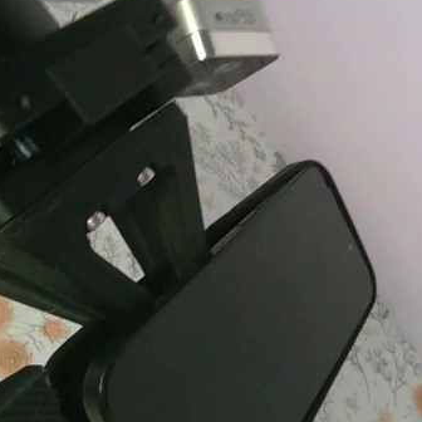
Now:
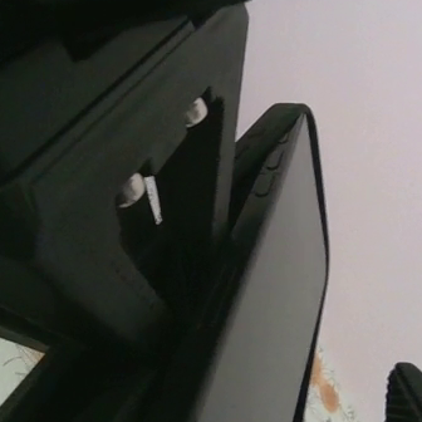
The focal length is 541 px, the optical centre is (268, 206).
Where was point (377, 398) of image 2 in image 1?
on the gripper
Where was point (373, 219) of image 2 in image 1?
out of view
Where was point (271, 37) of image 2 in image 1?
[347, 110]
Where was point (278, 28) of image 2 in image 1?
[350, 102]
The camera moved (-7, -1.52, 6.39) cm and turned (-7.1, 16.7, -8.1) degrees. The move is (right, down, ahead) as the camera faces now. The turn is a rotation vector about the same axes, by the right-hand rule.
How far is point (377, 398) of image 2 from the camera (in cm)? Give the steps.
Same point in image 1: it moves with the camera, so can't triangulate
Depth by eye ~ 7.7 cm
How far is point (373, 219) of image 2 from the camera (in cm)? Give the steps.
Same point in image 1: out of view, so can't triangulate
Depth by eye ~ 51.0 cm
